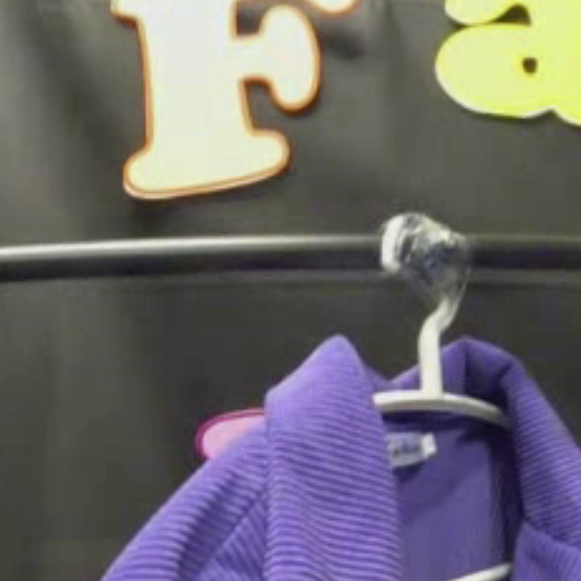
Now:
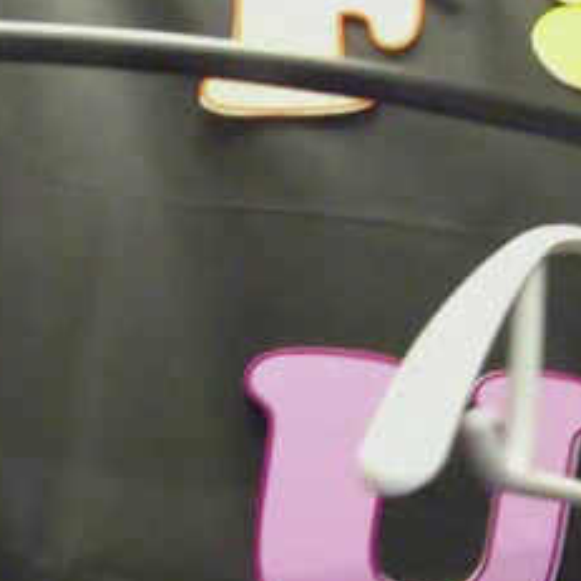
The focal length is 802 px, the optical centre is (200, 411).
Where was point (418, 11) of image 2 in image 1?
[316, 66]
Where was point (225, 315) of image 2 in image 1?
[173, 391]
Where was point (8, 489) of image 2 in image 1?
[3, 565]
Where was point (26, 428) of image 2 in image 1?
[10, 511]
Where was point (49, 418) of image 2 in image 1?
[28, 500]
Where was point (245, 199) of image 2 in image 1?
[173, 280]
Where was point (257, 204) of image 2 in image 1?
[185, 283]
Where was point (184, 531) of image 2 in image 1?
out of view
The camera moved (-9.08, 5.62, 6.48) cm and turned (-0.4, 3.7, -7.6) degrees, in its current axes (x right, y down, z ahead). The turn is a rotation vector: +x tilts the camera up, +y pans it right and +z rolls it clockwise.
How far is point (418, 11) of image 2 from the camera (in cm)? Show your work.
Match in image 1: (316, 66)
Lens distortion: too large to triangulate
Estimated depth ≈ 66.7 cm
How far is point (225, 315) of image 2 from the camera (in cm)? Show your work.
Match in image 1: (173, 391)
Lens distortion: too large to triangulate
Estimated depth ≈ 65.0 cm
